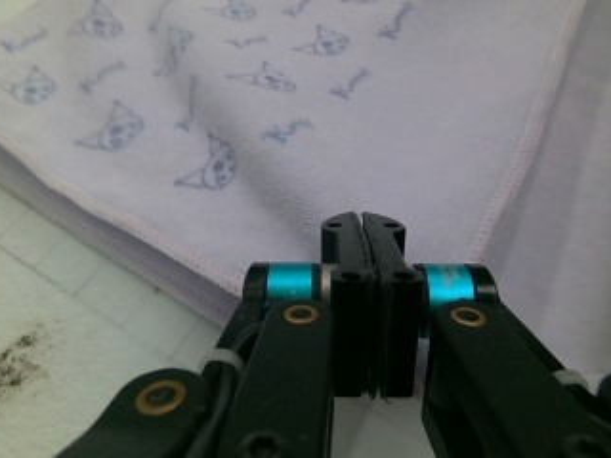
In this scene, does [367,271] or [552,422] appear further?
[367,271]

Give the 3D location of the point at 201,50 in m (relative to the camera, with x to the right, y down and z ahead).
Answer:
(-0.053, -0.092, 0.214)

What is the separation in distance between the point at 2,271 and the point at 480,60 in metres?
0.237

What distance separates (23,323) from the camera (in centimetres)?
15.2

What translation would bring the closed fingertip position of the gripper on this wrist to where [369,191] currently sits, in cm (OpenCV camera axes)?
(1.2, -2.2, 5.5)

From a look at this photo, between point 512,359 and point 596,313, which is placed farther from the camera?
point 596,313

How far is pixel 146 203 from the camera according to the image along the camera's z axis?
0.169 metres

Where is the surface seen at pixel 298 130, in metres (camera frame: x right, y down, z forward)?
(-0.003, -0.044, 0.185)

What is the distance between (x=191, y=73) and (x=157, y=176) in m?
0.063

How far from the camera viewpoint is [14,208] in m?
0.180

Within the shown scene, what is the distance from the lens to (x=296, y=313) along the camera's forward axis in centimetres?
7.4

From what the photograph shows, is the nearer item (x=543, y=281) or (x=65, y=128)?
(x=543, y=281)

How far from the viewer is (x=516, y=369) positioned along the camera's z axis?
5.8 cm

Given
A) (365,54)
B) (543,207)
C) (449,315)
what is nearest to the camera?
(449,315)

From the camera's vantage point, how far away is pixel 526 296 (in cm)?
14.3

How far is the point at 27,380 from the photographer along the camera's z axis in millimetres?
140

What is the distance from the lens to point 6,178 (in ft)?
0.619

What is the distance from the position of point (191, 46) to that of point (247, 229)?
0.379ft

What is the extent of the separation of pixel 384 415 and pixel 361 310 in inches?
2.56

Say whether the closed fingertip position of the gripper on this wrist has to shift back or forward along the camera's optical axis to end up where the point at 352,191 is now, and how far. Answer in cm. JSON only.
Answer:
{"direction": "forward", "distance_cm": 5.5}

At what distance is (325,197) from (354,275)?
84 mm

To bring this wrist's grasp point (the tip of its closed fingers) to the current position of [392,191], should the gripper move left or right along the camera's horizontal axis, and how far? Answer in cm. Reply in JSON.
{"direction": "right", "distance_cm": 2.2}

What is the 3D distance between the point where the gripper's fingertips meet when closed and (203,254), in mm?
61

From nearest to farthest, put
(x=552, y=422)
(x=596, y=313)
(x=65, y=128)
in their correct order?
(x=552, y=422) → (x=596, y=313) → (x=65, y=128)

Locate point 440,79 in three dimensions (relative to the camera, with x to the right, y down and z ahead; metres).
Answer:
(0.067, -0.075, 0.203)

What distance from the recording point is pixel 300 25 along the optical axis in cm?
22.8
